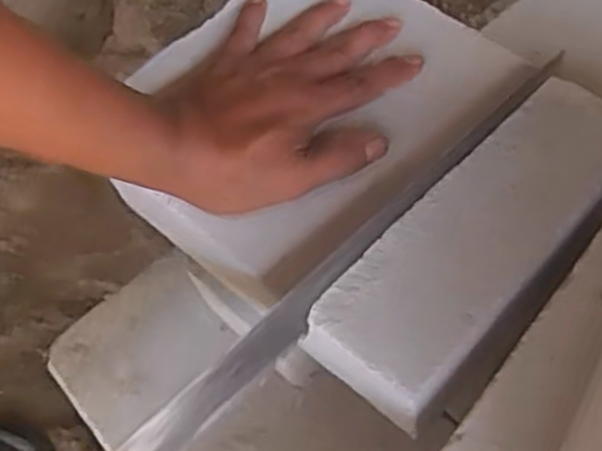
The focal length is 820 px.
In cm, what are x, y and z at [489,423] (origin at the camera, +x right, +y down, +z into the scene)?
(9.1, 9.6, 39.1)

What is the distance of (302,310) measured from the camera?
43.3 cm

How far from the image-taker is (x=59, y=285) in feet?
4.997

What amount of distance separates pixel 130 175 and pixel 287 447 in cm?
27.0

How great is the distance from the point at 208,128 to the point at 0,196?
4.487 feet

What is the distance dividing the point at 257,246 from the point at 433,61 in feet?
0.515

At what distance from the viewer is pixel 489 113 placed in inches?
18.54

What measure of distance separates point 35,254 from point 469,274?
4.316 ft

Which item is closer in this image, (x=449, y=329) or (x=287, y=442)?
(x=449, y=329)

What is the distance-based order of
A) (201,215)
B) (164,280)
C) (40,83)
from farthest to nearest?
(164,280)
(201,215)
(40,83)

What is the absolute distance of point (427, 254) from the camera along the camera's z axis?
17.03 inches

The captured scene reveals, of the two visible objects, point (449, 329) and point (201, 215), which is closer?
point (449, 329)

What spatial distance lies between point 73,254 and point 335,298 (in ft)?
4.050

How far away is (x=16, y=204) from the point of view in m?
1.684

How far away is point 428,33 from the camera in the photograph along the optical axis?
502 mm

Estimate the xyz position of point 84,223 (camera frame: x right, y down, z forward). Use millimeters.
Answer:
(-424, -4, 1635)

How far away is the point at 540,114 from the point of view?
18.21 inches

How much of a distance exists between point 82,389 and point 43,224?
3.529 feet

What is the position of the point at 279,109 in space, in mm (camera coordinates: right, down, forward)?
(-12, -64, 449)

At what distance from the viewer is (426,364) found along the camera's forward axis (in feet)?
1.334

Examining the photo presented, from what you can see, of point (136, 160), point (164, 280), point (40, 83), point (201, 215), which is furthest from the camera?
point (164, 280)

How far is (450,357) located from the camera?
1.334ft

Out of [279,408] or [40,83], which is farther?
[279,408]
